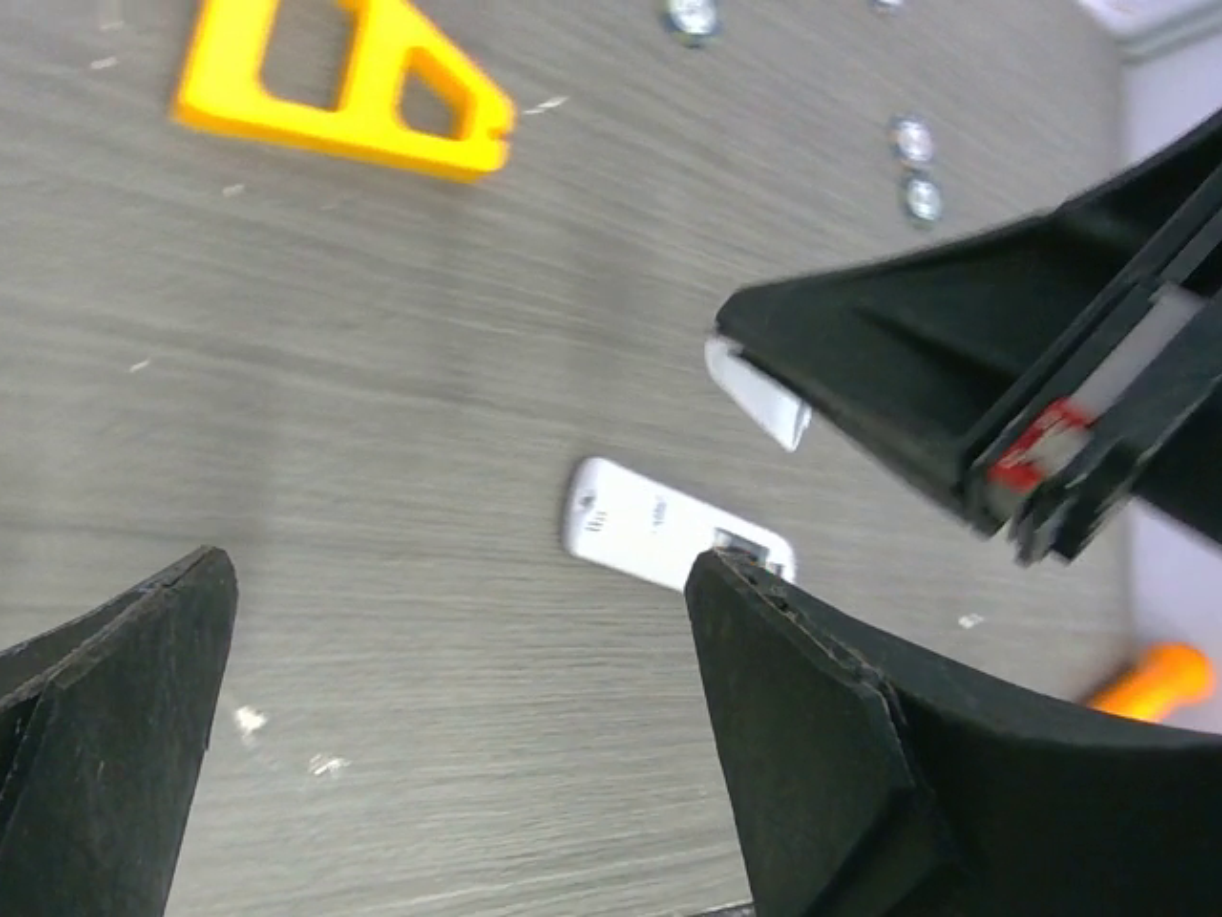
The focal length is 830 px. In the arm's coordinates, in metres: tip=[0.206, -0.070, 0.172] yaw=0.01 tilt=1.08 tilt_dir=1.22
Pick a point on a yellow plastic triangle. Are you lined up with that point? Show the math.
Yellow plastic triangle: pixel (358, 128)
Spot straight below the gripper: (215, 553)
Offset right in the picture ≈ 0.042 m
Offset up in the picture ≈ 0.157 m
Picture right, in the arm's axes = (cos(yaw), sin(yaw)) = (cos(0.01), sin(0.01)) = (1.000, 0.010)
Picture up, in the arm's axes = (-sin(yaw), cos(yaw)) = (-0.010, 1.000)
Move = offset right × picture right + offset up × picture up = 0.042 × (1.000, 0.010) + 0.157 × (-0.010, 1.000) = (0.040, 0.157) m
New position = tip + move = (0.206, -0.070) + (0.040, 0.157) = (0.246, 0.087) m
Length of the move = √(0.040² + 0.157²) = 0.162 m
Lined up (within 0.02 m)? 0.162 ≥ 0.02, so no
